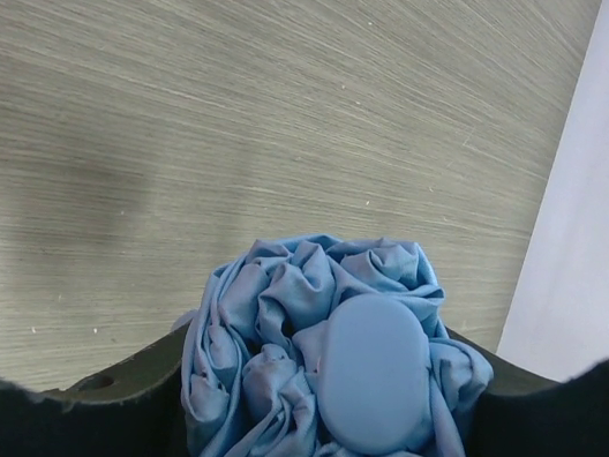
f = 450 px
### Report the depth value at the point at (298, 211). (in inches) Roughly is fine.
15 in

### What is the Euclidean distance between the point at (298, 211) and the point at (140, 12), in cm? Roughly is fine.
18 cm

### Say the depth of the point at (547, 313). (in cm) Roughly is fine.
66 cm

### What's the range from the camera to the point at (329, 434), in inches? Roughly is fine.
3 in

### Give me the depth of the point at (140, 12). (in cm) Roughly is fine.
27 cm

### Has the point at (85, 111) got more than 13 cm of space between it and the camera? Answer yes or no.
Yes

